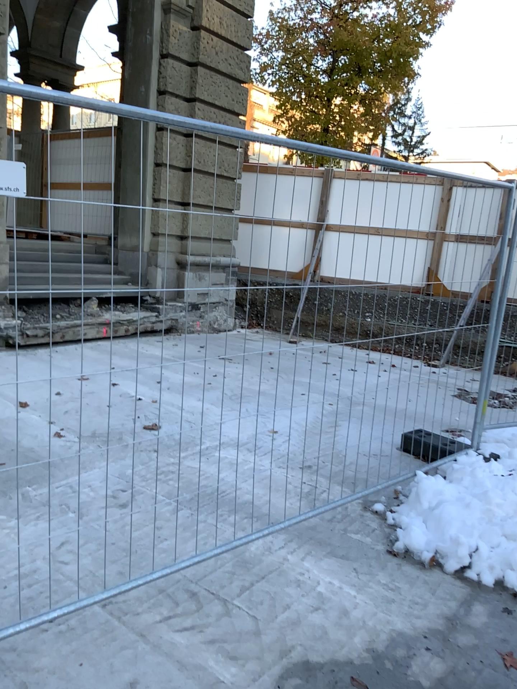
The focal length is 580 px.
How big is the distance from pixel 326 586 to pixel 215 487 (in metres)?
1.12

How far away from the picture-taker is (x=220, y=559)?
279 centimetres

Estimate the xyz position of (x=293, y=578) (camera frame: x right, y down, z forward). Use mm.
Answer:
(168, 1127, 2682)

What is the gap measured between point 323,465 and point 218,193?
2350 millimetres

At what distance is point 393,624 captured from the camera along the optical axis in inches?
94.6

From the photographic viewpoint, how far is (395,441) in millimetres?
4434

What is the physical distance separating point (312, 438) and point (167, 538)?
1701mm

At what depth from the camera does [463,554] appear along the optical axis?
285 cm

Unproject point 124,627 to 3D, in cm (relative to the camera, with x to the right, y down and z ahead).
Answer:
(-53, 116, 230)

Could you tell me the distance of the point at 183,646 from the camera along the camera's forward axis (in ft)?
7.27

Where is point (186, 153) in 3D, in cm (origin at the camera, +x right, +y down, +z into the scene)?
(-26, -67, 209)

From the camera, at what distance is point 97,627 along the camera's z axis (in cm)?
228

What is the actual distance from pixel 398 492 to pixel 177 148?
2509mm

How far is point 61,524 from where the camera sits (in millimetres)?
2795

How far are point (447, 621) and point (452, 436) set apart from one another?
2.13 m

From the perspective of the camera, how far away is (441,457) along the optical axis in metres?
4.13

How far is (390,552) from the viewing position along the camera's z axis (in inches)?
116
